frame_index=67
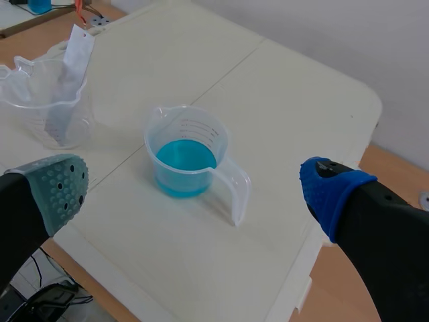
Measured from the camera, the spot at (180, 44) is 51.9 cm away.
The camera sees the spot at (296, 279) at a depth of 29.1 cm.
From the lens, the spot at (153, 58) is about 48.6 cm away.
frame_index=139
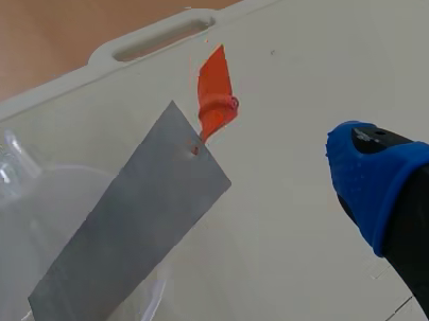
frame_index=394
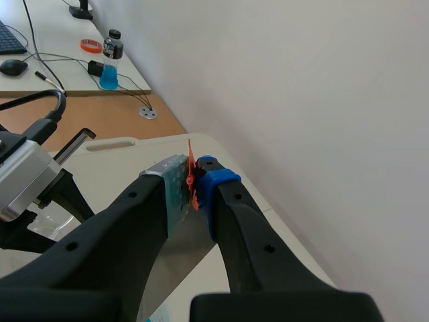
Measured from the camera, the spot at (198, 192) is 12.2 cm away.
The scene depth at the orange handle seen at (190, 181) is 12.6 cm.
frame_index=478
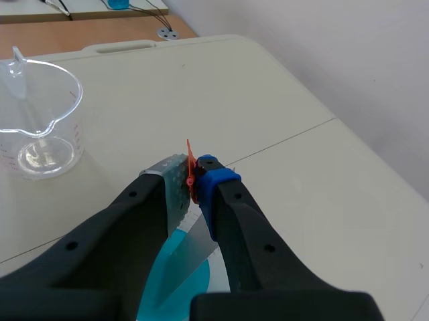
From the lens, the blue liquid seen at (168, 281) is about 21.0 cm away.
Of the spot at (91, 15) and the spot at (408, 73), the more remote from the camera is the spot at (91, 15).
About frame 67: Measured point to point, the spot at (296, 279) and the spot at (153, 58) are 42.9 cm apart.
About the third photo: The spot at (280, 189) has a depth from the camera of 75.8 cm.
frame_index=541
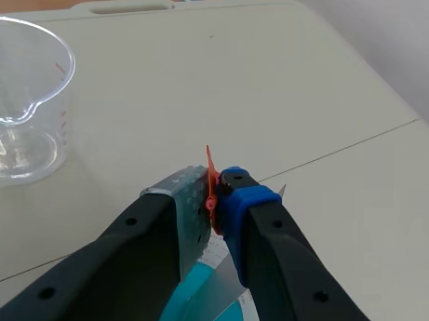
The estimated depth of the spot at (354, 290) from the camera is 28.0 cm.
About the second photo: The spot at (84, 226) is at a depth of 19.8 cm.
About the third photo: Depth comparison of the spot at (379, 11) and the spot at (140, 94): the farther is the spot at (140, 94).
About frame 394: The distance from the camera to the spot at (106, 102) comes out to 98.6 cm.
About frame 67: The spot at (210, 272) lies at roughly 28.7 cm from the camera.
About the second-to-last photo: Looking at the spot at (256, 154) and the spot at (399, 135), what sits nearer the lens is the spot at (256, 154).
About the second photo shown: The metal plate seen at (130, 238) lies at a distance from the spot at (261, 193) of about 12.7 cm.
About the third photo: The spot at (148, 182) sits 9.9 cm from the camera.
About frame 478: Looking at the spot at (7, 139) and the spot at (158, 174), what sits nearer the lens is the spot at (158, 174).
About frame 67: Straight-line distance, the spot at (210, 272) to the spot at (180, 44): 42.7 cm.
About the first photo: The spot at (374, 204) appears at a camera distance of 7.6 cm.
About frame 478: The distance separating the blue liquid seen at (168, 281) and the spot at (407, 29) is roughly 55.4 cm.
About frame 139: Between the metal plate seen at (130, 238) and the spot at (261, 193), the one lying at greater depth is the spot at (261, 193).
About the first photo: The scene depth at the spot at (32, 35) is 82.2 cm.
